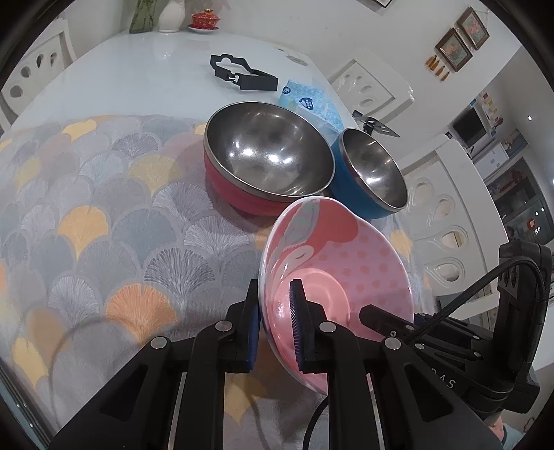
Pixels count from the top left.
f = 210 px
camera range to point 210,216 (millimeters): 187
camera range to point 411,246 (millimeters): 283
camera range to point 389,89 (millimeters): 443
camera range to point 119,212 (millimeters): 152
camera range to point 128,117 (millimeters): 194
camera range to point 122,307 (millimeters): 123
